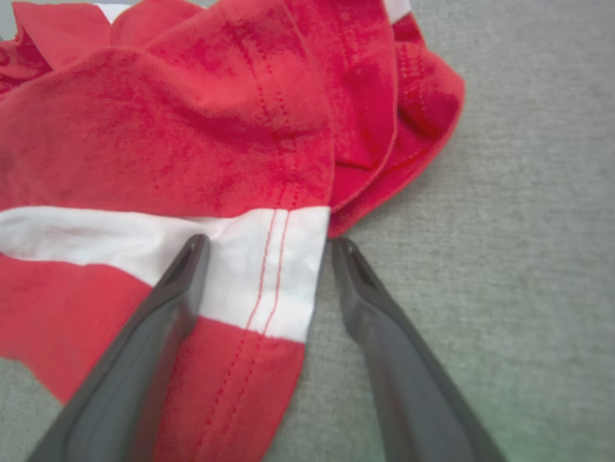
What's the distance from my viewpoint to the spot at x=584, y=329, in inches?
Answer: 3.0 in
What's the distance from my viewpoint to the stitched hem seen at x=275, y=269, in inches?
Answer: 3.7 in
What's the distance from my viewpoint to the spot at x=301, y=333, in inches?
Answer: 3.6 in
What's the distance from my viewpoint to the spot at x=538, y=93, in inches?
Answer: 4.5 in
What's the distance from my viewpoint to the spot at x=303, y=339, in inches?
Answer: 3.5 in
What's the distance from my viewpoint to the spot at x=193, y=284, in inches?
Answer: 3.3 in
